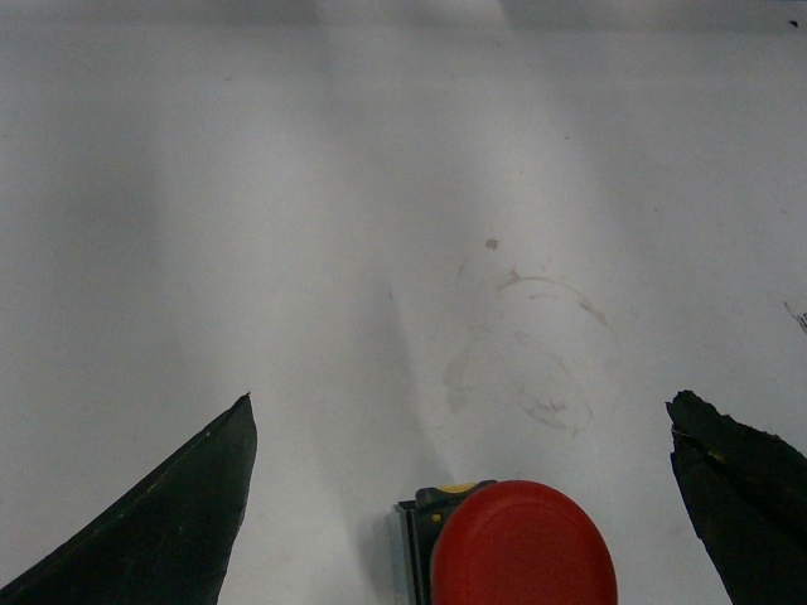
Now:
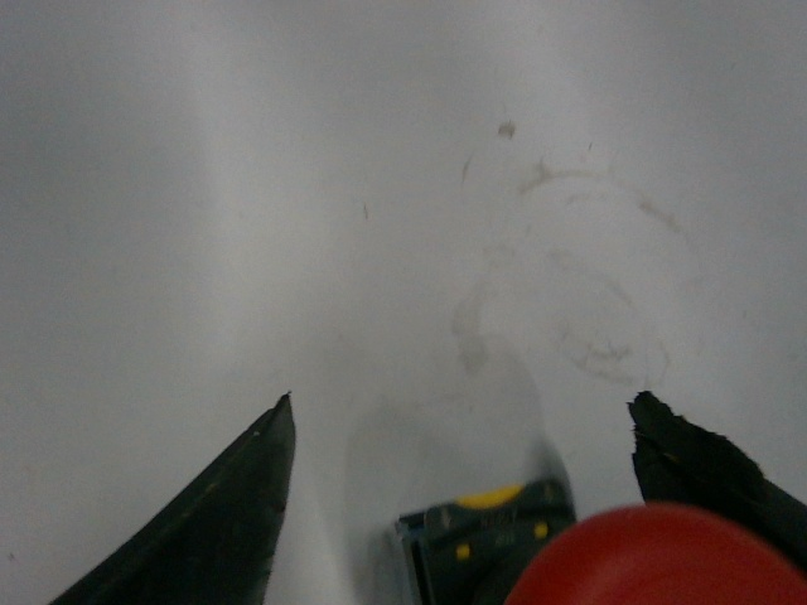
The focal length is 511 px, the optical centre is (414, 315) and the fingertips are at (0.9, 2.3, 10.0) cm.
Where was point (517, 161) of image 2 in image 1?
[497, 267]
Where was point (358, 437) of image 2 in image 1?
[372, 451]
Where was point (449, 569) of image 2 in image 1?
[428, 528]
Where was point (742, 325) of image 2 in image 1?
[645, 395]
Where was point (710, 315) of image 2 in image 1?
[623, 386]
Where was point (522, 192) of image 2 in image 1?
[499, 288]
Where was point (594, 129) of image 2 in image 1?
[553, 248]
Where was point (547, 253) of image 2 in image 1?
[513, 333]
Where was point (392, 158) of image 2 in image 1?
[410, 257]
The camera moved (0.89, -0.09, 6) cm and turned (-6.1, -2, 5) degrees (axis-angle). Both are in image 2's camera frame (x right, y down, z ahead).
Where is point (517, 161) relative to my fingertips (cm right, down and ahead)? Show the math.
In image 1: (497, 267)
Lens distortion: small
Corrected for the turn = (497, 267) rotated by (6.1, 2, -5) degrees = (510, 203)
Disparity in y = 203 - 161 = 42 px
Pixels from centre = 203 - 315 = -112 px
Depth = (focal length * move down - pixels from centre * move ahead) / disparity = (511 * (-0.09) - (-112) * 6) / 42 = (-45.99 - (-672)) / 42 = 626.01 / 42 = 14.9 cm
Right of the camera = (x - centre x) * depth / focal length = (517 - 414) * 14.9 / 511 = 3.0 cm
Down from the camera = (y - centre y) * depth / focal length = (161 - 315) * 14.9 / 511 = -4.5 cm
Offset = (right, down, depth) - fingertips = (3.0, -4.5, 14.9) - (0.9, 2.3, 10.0) = (2.1, -6.8, 4.9) cm
Between the fingers? no
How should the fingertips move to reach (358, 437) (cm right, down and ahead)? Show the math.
In image 1: (372, 451)
Lens distortion: small
Corrected for the turn = (372, 451) rotated by (6.1, 2, -5) degrees = (400, 396)
Disparity in x = 400 - 358 = 42 px
Pixels from centre = 400 - 414 = -14 px
Depth = (focal length * move right - pixels from centre * move ahead) / disparity = (511 * 0.89 - (-14) * 6) / 42 = (454.79 - (-84)) / 42 = 538.79 / 42 = 12.8 cm
Right of the camera = (x - centre x) * depth / focal length = (358 - 414) * 12.8 / 511 = -1.4 cm
Down from the camera = (y - centre y) * depth / focal length = (437 - 315) * 12.8 / 511 = 3.1 cm
Offset = (right, down, depth) - fingertips = (-1.4, 3.1, 12.8) - (0.9, 2.3, 10.0) = (-2.3, 0.8, 2.8) cm
Between the fingers? no
